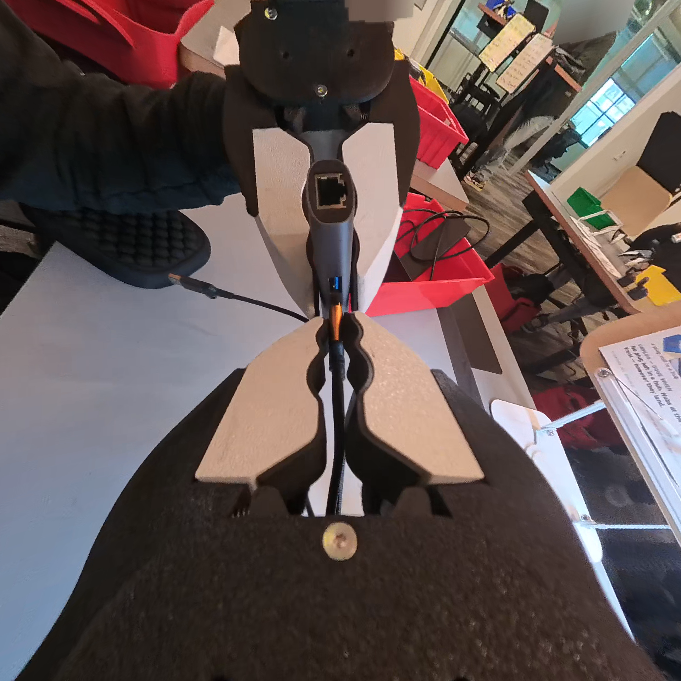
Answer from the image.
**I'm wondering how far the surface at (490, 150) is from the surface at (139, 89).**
My estimate is 416cm.

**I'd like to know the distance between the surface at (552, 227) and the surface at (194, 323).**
~218cm

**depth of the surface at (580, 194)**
Maybe 190cm.

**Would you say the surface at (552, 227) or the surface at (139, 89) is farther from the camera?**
Probably the surface at (552, 227).

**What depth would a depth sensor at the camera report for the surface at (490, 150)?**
Looks like 333cm.

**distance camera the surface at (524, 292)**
Roughly 198cm.

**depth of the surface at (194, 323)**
33cm from the camera.

